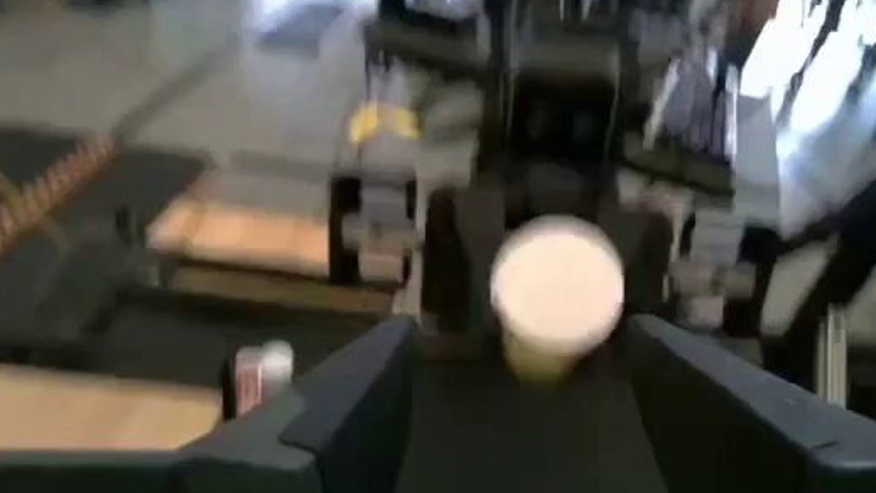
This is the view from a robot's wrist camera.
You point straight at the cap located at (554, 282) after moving 0.7 centimeters to the right and 1.0 centimeters up.
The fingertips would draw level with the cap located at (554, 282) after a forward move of 0.6 centimeters.
